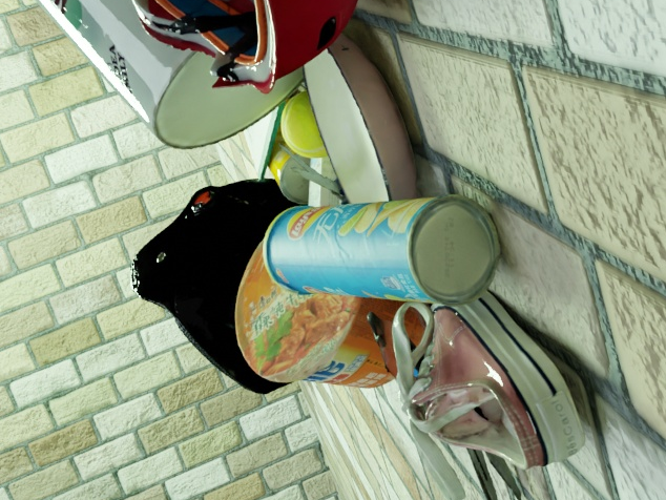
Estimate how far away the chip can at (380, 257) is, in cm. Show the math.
Edge pixels: (262, 251), (499, 249)
Real span across the view ≈ 16.8 cm
Span in the image = √((499 - 262)² + (251 - 249)²) = 237 px
Focal length ≈ 960 px
Distance = focal length · real span / span in the image = 960 · 16.8 / 237 = 68.1 cm
